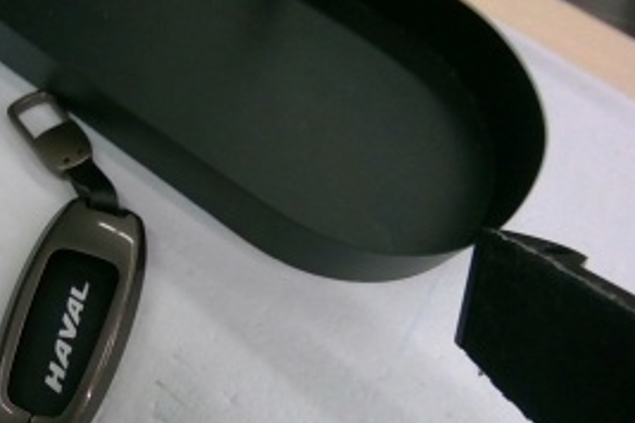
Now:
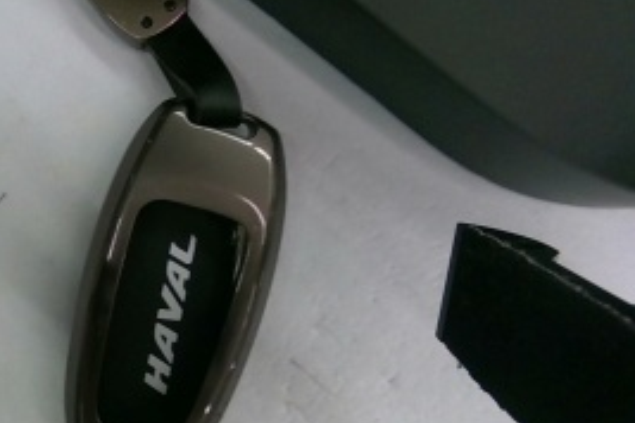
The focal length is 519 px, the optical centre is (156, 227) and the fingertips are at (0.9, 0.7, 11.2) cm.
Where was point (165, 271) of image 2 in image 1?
[66, 304]
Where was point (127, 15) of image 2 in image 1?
[54, 156]
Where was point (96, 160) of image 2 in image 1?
[26, 239]
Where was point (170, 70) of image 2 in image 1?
[77, 182]
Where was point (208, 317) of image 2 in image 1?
[93, 331]
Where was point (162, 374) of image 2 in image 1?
[59, 377]
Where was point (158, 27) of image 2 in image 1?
[72, 162]
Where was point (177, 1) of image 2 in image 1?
[84, 149]
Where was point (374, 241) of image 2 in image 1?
[212, 299]
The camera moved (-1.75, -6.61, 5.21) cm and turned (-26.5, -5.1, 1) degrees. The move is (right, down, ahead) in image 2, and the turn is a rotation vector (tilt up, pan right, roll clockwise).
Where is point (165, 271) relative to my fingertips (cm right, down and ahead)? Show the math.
Same point in image 1: (66, 304)
Lens distortion: small
Corrected for the turn = (66, 304) rotated by (26.5, 5.1, -1) degrees = (110, 59)
Parallax in y = 59 − 271 = -212 px
Pixels from centre = 59 − 227 = -168 px
Depth = (focal length × move down − pixels from centre × move ahead) / parallax = (519 × (-6.61) − (-168) × 5.21) / (-212) = (-3430.59 − (-875.28)) / (-212) = -2555.31 / (-212) = 12.1 cm
Right of the camera = (x − centre x) × depth / focal length = (165 − 156) × 12.1 / 519 = 0.2 cm
Down from the camera = (y − centre y) × depth / focal length = (271 − 227) × 12.1 / 519 = 1.0 cm
Offset = (right, down, depth) − fingertips = (0.2, 1.0, 12.1) − (0.9, 0.7, 11.2) = (-0.7, 0.3, 0.9) cm
Between the fingers? maybe
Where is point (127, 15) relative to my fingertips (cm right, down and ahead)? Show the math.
Same point in image 1: (54, 156)
Lens distortion: small
Corrected for the turn = (54, 156) rotated by (26.5, 5.1, -1) degrees = (83, -122)
Parallax in y = -122 − 15 = -137 px
Pixels from centre = -122 − 227 = -349 px
Depth = (focal length × move down − pixels from centre × move ahead) / parallax = (519 × (-6.61) − (-349) × 5.21) / (-137) = (-3430.59 − (-1818.29)) / (-137) = -1612.3 / (-137) = 11.8 cm
Right of the camera = (x − centre x) × depth / focal length = (127 − 156) × 11.8 / 519 = -0.7 cm
Down from the camera = (y − centre y) × depth / focal length = (15 − 227) × 11.8 / 519 = -4.8 cm
Offset = (right, down, depth) − fingertips = (-0.7, -4.8, 11.8) − (0.9, 0.7, 11.2) = (-1.6, -5.5, 0.6) cm
Between the fingers? no
